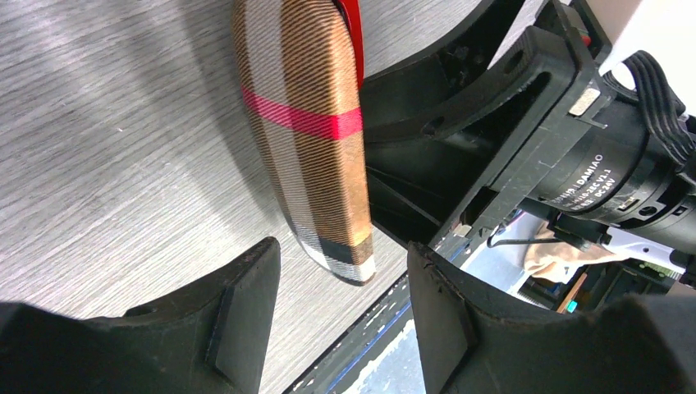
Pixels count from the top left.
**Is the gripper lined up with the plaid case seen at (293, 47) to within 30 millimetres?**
No

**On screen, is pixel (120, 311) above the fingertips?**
No

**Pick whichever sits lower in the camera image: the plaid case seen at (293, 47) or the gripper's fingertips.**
The gripper's fingertips

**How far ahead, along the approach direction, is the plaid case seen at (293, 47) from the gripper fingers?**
2.8 centimetres

